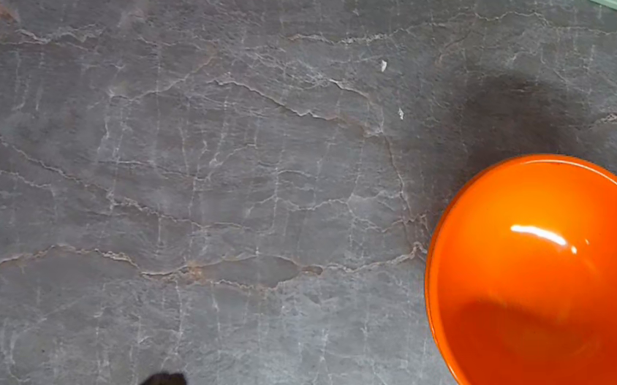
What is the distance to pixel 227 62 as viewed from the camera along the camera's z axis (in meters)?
0.300

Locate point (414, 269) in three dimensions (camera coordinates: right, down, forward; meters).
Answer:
(0.062, 0.040, 0.282)

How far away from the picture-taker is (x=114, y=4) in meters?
0.312

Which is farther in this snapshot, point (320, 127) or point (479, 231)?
point (320, 127)

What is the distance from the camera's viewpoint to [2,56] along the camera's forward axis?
323 mm

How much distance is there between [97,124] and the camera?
0.314 meters

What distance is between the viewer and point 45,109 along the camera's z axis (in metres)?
0.319

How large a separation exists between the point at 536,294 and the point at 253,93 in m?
0.188

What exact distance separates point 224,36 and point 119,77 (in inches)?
2.47

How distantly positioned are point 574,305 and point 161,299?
0.725ft

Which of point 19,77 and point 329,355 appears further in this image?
point 19,77

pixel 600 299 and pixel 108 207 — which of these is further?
pixel 108 207

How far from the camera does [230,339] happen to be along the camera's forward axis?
0.986 ft

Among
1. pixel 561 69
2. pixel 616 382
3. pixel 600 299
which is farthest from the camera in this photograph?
pixel 561 69

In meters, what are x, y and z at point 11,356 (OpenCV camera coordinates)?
(-0.150, 0.077, 0.321)

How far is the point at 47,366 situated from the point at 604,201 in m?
0.301

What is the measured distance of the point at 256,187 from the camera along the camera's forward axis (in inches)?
11.72

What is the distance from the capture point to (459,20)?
0.903 feet

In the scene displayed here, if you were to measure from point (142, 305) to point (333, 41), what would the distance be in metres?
0.173

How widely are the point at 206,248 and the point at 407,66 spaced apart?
149mm

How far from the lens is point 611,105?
0.260 metres

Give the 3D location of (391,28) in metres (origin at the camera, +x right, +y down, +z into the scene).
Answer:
(0.049, -0.092, 0.283)

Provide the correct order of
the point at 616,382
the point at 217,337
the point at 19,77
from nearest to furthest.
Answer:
the point at 616,382 → the point at 217,337 → the point at 19,77
